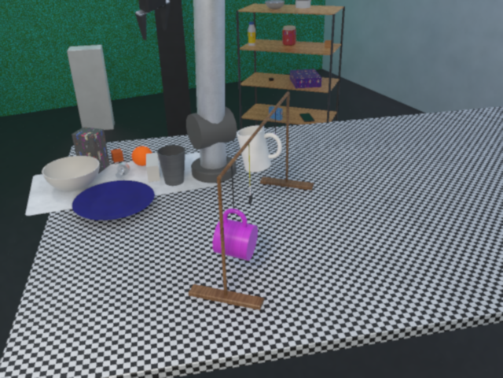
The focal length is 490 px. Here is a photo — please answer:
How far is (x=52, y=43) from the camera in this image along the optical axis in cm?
449.0

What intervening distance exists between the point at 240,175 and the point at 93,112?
2944 millimetres

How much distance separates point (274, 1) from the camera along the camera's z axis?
114.07 inches

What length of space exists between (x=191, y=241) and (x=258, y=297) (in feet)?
0.92

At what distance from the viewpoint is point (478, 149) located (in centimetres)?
167.8

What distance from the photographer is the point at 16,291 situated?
7.706 ft

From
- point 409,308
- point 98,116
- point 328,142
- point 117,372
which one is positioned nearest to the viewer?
point 117,372

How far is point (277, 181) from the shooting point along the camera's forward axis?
4.832ft

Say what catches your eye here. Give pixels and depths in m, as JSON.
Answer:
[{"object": "box", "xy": [92, 145], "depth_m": 1.526}, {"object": "mug", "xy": [236, 236], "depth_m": 1.001}]

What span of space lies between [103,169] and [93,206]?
24.5 cm

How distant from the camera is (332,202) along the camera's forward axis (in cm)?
137.8

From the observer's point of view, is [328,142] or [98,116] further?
[98,116]

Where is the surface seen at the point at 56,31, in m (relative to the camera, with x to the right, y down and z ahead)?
(-1.782, -1.436, 4.464)

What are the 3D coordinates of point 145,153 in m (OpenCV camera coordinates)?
(-0.345, -0.116, 1.580)

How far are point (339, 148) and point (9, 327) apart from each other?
1.62 meters

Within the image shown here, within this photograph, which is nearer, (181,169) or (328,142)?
(181,169)

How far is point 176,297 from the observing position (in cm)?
104.0

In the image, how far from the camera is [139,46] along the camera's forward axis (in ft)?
15.84
